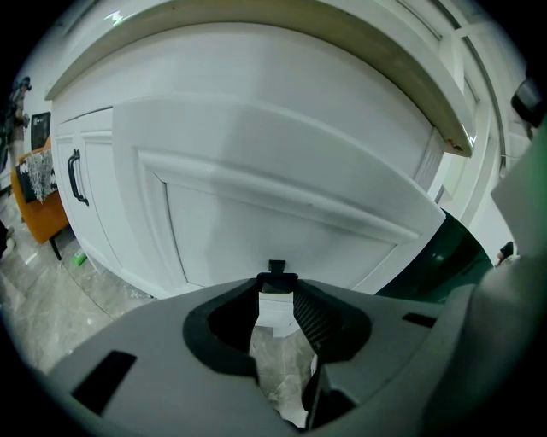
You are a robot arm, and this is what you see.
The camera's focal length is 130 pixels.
Prompt: the camera and the point at (258, 234) less than 0.2 m apart?
Response: yes

Prompt: In this picture, how far from the camera is the point at (329, 239)? Roughly is fine.
Response: 0.11 m

Prompt: Find the depth of the point at (279, 283). Roughly is fine.
Response: 0.10 m

Prompt: What's the depth to the point at (373, 216)? Roughly is fine.
Response: 0.10 m

Prompt: Find the real distance, not the image one, between the point at (315, 247) and the point at (260, 286). Roughly is fine.
Response: 0.06 m

Prompt: What is the Euclidean distance between the point at (258, 234) and the point at (236, 172)? Roughly is fine.
Response: 0.06 m

Prompt: Say which is more distant from the camera: the point at (315, 247) or the point at (260, 286).
Response: the point at (315, 247)

